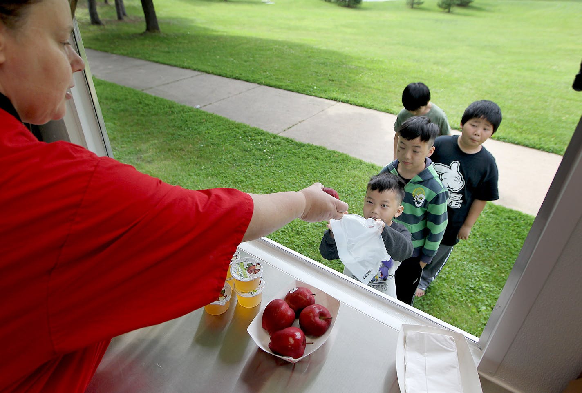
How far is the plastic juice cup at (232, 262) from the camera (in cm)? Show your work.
Opposite edges: (237, 248), (227, 281)
True span ≈ 10.6 cm
Span in the image = √((237 - 227)² + (281 - 248)²) = 34 px
Focal length ≈ 370 px
Depth = focal length × true span / span in the image = 370 × 10.6 / 34 = 115.4 cm
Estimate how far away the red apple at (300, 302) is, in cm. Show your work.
Opposite edges: (289, 306), (310, 290)
True span ≈ 7.6 cm
Span in the image = √((310 - 289)² + (306 - 290)²) = 26 px
Depth = focal length × true span / span in the image = 370 × 7.6 / 26 = 108.2 cm
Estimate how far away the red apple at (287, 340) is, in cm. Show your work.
Opposite edges: (268, 344), (306, 344)
True span ≈ 9.2 cm
Span in the image = 306 - 268 = 38 px
Depth = focal length × true span / span in the image = 370 × 9.2 / 38 = 89.6 cm
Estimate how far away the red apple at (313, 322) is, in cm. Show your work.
Opposite edges: (315, 303), (315, 337)
True span ≈ 8.9 cm
Span in the image = 337 - 303 = 34 px
Depth = focal length × true span / span in the image = 370 × 8.9 / 34 = 96.9 cm
